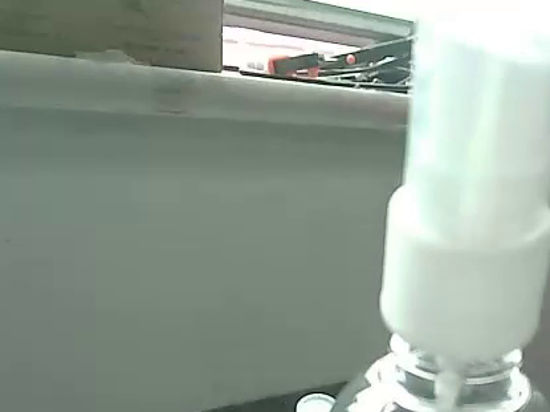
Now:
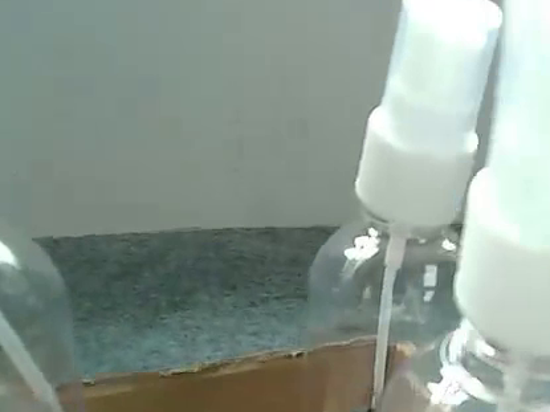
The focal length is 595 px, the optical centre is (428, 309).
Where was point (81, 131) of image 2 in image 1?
[91, 369]
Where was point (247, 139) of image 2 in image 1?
[210, 350]
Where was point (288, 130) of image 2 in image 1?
[240, 338]
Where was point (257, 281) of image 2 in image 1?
out of view
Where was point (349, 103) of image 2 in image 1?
[283, 312]
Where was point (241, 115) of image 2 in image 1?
[205, 336]
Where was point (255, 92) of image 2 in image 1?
[214, 318]
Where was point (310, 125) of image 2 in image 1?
[256, 331]
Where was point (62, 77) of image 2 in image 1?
[78, 337]
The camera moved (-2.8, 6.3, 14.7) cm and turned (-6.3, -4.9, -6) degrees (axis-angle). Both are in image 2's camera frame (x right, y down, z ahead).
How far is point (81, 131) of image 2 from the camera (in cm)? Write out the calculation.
Same point in image 1: (91, 369)
Lens distortion: small
Without the rotation = (91, 369) rotated by (6.3, 4.9, 6) degrees = (155, 271)
Parallax in y = 271 − 131 = 140 px
Pixels from centre = 271 − 309 = -38 px
Depth = (focal length × move down − pixels from centre × move ahead) ÷ parallax = (595 × 6.3 − (-38) × 14.7) ÷ 140 = (3748.5 − (-558.6)) ÷ 140 = 4307.1 ÷ 140 = 30.8 cm
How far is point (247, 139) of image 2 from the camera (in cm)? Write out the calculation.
Same point in image 1: (210, 350)
Lens distortion: small
Without the rotation = (210, 350) rotated by (6.3, 4.9, 6) degrees = (266, 265)
Parallax in y = 265 − 139 = 126 px
Pixels from centre = 265 − 309 = -44 px
Depth = (focal length × move down − pixels from centre × move ahead) ÷ parallax = (595 × 6.3 − (-44) × 14.7) ÷ 126 = (3748.5 − (-646.8)) ÷ 126 = 4395.3 ÷ 126 = 34.9 cm
